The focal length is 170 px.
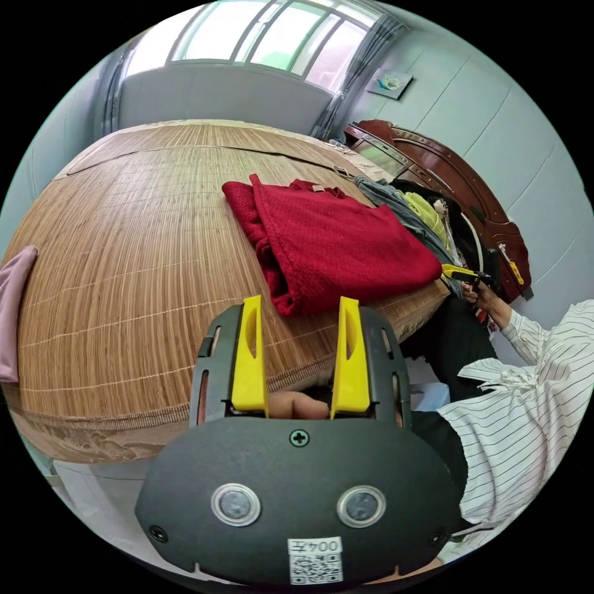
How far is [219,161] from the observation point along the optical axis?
1.442ft

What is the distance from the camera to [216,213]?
0.30 m

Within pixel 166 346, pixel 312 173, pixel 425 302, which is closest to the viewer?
pixel 166 346

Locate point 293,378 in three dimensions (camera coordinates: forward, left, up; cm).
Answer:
(20.5, 0.7, -9.6)

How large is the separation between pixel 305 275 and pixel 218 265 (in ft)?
0.45

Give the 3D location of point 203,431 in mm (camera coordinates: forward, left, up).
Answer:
(44, 33, -44)

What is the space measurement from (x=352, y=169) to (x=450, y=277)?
98.0 cm

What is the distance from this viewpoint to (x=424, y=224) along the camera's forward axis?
24.56 inches

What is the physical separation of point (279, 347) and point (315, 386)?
8.5cm

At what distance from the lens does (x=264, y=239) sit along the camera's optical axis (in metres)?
0.26

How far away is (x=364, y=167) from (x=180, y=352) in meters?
1.88

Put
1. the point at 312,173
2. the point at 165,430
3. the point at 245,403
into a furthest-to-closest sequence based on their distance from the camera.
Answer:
the point at 312,173 → the point at 165,430 → the point at 245,403

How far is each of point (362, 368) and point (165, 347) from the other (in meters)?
0.21

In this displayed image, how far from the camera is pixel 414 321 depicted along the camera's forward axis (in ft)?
1.26

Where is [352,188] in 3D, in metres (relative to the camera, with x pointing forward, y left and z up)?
(0.742, -0.268, 0.566)

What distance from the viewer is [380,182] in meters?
0.81

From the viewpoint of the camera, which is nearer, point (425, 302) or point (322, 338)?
point (322, 338)

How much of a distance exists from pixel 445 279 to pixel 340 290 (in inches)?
26.59

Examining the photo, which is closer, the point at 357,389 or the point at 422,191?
the point at 357,389

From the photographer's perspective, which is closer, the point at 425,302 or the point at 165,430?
the point at 165,430

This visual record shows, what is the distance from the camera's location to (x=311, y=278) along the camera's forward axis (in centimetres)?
22.6

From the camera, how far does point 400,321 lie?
33.5cm

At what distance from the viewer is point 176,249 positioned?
231 millimetres
